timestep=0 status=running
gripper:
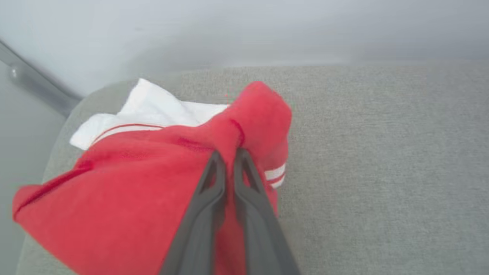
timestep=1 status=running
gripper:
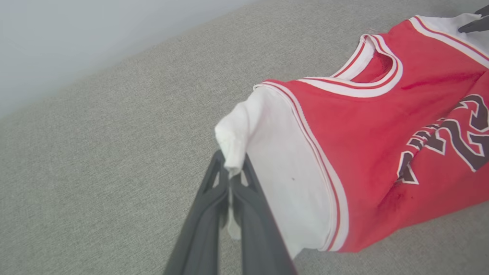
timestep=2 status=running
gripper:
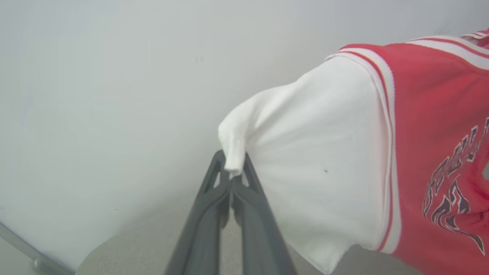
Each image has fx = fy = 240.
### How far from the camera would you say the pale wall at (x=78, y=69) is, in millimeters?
Approximately 476 millimeters

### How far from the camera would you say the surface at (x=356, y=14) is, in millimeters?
Approximately 569 millimeters

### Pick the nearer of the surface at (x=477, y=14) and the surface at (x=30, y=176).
The surface at (x=30, y=176)

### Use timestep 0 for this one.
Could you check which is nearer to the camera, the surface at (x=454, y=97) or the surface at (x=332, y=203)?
The surface at (x=332, y=203)

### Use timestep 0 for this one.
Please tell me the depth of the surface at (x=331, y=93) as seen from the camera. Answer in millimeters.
Approximately 252 millimeters

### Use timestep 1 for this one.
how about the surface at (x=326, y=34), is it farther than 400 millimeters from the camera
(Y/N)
N

